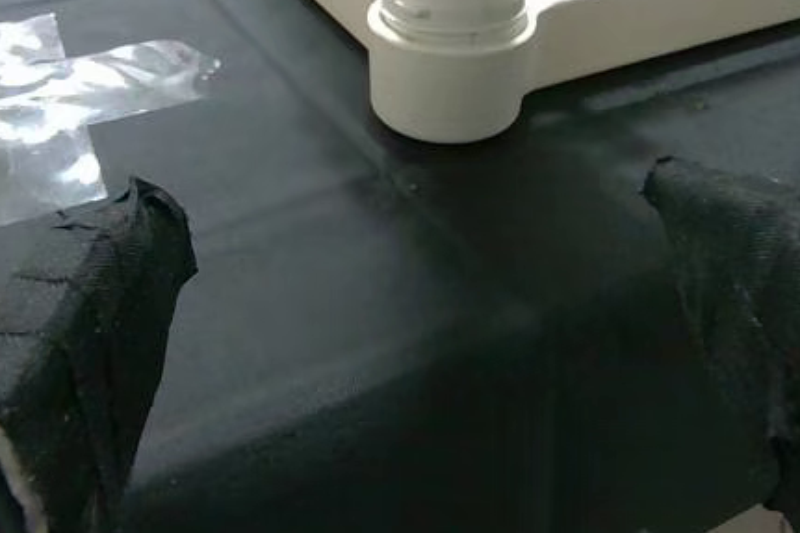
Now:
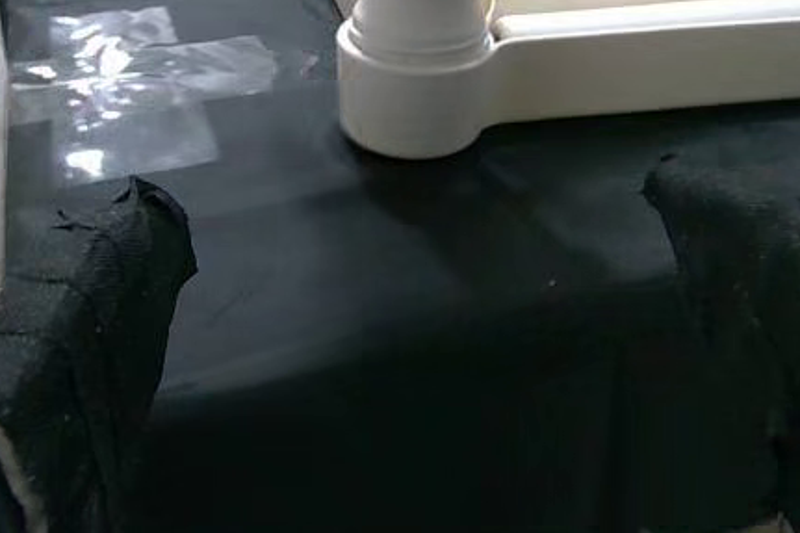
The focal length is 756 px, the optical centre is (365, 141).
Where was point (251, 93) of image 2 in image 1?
[146, 112]
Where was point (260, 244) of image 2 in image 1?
hidden
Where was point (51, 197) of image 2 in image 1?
out of view
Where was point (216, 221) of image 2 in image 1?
hidden
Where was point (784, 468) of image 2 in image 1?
on the gripper
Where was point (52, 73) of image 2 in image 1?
out of view
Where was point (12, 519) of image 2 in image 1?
on the gripper
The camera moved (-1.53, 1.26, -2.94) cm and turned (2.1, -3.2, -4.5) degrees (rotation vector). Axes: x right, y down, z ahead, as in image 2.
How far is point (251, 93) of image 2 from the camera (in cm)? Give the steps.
Match in image 1: (146, 112)
Lens distortion: small
Without the rotation = (146, 112) rotated by (-2.1, 3.2, 4.5) degrees = (193, 125)
Disparity in x = 193 - 251 = -58 px
Pixels from centre = 193 - 365 = -172 px
Depth = (focal length × move right - pixels from centre × move ahead) / disparity = (756 × (-1.53) - (-172) × (-2.94)) / (-58) = (-1156.68 - 505.68) / (-58) = -1662.36 / (-58) = 28.7 cm
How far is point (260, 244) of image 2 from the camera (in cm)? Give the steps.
Match in image 1: hidden, so can't triangulate
Depth by eye ≈ 21.2 cm
